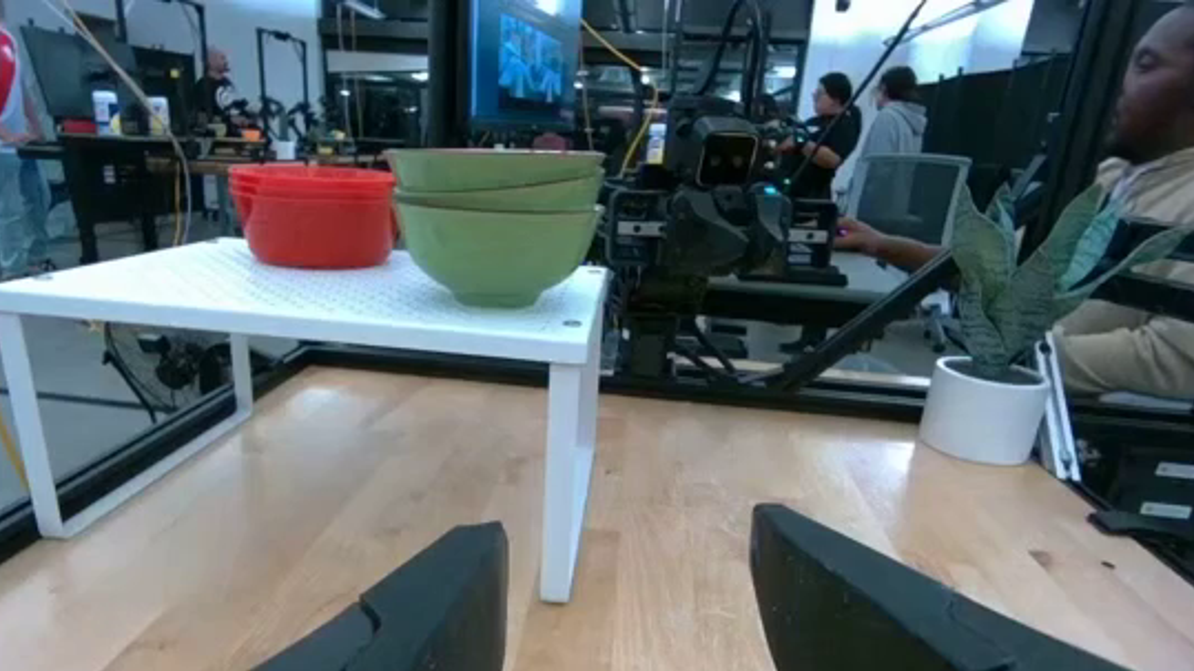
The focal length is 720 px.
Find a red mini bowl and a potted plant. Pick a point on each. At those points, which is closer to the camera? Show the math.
Red mini bowl: pixel (309, 233), depth ≈ 46.5 cm
Potted plant: pixel (986, 397), depth ≈ 62.9 cm
Depths: 46.5 < 62.9
Closer: red mini bowl
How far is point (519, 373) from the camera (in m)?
0.789
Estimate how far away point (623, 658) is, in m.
0.367
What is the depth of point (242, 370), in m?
0.624
